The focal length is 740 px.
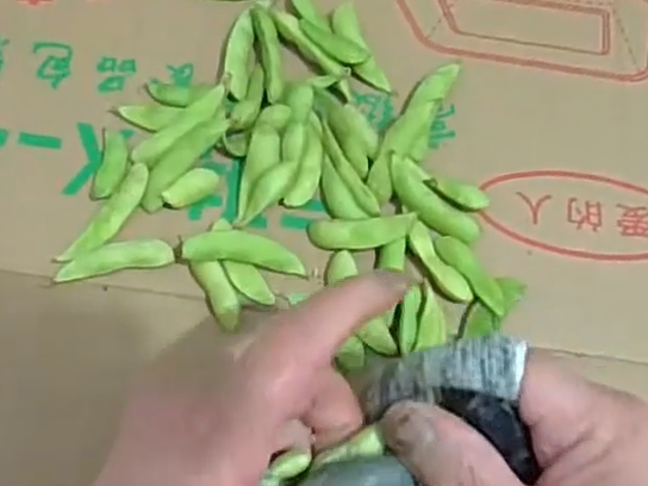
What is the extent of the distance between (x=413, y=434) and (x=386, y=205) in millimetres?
130

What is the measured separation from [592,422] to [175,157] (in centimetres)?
19.3

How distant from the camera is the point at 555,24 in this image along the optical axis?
38.7 centimetres

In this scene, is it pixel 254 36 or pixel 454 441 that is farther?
pixel 254 36

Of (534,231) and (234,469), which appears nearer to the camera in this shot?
(234,469)

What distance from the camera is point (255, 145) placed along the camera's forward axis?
1.058 ft

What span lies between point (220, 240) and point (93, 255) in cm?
5.4

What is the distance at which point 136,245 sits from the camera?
0.995ft

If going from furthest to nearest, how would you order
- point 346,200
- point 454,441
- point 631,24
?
point 631,24, point 346,200, point 454,441

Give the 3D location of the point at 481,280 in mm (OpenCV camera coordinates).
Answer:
(65, 16, 317)

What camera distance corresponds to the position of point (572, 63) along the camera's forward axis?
382mm

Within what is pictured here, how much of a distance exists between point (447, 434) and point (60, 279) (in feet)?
0.553

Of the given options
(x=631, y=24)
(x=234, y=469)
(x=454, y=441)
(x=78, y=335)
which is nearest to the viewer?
(x=234, y=469)

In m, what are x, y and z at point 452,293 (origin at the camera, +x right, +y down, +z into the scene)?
(0.053, 0.021, 0.317)

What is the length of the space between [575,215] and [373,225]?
9.8 centimetres

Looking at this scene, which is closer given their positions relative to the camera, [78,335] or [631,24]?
[78,335]

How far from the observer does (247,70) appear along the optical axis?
1.128ft

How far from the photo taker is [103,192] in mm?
310

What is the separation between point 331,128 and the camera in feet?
1.090

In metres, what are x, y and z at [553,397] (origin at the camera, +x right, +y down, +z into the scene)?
(0.066, 0.045, 0.223)

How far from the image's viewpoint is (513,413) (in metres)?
0.229

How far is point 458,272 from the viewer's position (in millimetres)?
320

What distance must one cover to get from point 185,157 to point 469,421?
16.3 centimetres
